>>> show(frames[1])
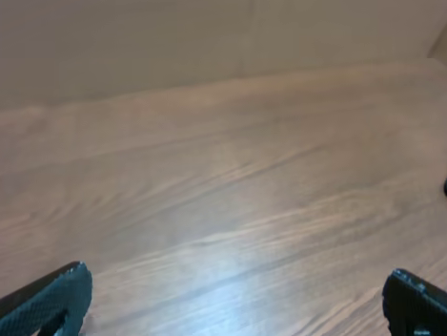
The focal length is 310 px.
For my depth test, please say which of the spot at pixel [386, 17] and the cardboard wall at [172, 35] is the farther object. The spot at pixel [386, 17]
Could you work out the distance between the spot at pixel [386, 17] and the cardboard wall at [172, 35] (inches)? 22.1 inches
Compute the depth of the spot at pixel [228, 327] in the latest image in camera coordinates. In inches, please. 16.1 inches
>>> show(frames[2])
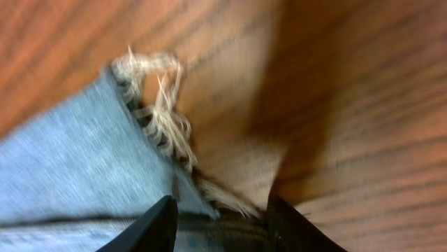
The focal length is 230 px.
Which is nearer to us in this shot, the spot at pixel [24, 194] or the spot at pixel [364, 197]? The spot at pixel [364, 197]
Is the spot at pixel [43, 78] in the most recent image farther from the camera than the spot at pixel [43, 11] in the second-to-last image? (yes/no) No
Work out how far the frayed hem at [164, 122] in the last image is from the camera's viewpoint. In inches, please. 3.5 inches
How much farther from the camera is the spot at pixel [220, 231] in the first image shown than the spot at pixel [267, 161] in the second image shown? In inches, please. 16.0 inches
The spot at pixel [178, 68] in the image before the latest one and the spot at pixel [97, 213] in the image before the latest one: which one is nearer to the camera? The spot at pixel [97, 213] in the image before the latest one
